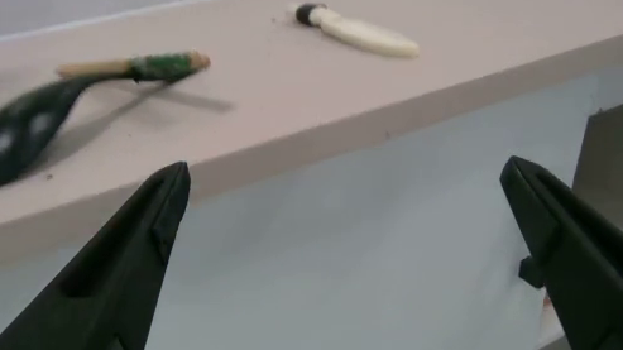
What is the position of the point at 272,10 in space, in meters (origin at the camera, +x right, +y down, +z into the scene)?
(-0.045, -0.194, 0.506)

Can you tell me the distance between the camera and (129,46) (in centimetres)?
43.3

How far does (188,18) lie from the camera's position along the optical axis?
535 mm

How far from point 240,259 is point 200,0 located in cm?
58.5

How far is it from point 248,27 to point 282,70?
17.2 centimetres

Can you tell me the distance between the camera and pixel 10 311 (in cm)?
18.1

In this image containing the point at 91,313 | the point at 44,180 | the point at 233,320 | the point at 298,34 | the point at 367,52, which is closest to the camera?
the point at 91,313

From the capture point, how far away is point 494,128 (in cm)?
25.8

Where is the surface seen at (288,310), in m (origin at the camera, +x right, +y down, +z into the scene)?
(-0.013, 0.082, 0.249)

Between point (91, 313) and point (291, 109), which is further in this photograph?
point (291, 109)

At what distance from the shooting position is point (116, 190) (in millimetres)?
172

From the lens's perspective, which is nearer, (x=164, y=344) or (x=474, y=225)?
(x=164, y=344)

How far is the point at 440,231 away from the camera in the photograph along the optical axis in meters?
0.28

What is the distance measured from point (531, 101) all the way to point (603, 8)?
149mm

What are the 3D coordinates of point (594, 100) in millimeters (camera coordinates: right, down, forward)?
(201, -53, 292)

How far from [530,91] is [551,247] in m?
0.17

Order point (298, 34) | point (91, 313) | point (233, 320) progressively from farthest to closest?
1. point (298, 34)
2. point (233, 320)
3. point (91, 313)

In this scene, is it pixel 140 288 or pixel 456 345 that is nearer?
pixel 140 288

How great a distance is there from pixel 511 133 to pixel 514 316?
0.20 m

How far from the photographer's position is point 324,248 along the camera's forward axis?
0.24 m

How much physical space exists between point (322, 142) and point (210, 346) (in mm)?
135

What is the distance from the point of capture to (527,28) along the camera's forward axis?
30.7 centimetres

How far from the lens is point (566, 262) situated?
0.09m
